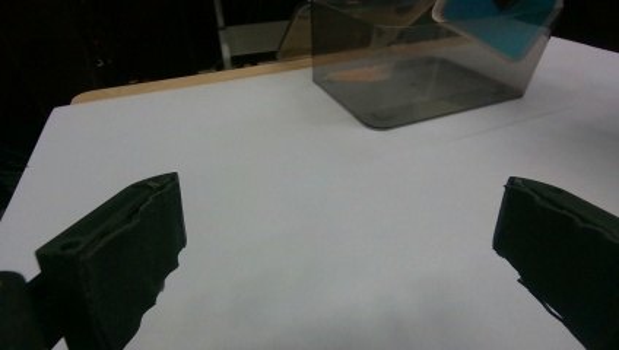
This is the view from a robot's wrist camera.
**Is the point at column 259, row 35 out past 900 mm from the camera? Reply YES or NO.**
YES

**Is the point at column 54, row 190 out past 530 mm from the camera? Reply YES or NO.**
NO

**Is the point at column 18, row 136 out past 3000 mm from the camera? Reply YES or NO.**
NO

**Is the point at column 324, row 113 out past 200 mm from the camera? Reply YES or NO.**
YES

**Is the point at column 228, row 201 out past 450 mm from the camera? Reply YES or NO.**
NO

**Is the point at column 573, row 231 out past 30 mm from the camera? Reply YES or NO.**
YES

